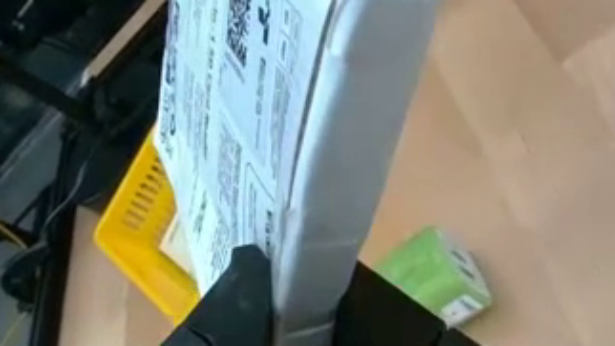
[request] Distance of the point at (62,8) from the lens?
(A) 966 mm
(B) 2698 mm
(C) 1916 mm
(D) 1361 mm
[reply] (B) 2698 mm
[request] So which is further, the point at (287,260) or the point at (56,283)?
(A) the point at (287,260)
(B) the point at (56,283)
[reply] (B) the point at (56,283)
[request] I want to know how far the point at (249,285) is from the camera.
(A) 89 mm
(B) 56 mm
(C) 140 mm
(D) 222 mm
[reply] (A) 89 mm
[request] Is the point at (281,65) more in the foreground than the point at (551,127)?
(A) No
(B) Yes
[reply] (B) Yes
